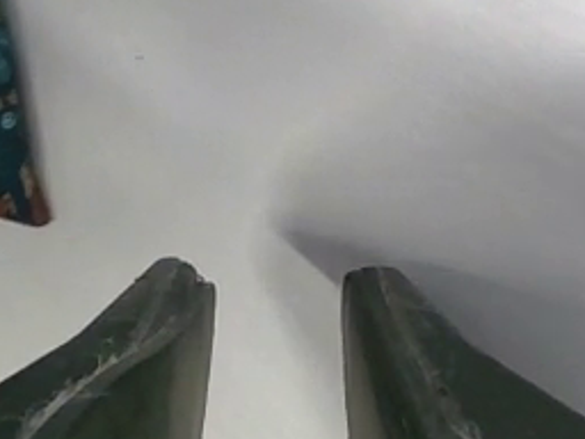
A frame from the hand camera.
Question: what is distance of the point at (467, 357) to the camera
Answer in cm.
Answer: 10.2 centimetres

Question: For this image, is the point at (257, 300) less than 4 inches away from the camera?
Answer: no

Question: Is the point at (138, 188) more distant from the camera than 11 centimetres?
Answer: yes

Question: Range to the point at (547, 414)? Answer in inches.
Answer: 3.4 inches

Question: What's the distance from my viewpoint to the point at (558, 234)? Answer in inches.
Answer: 5.3 inches

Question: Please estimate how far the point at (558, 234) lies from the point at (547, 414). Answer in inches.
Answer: 2.1 inches

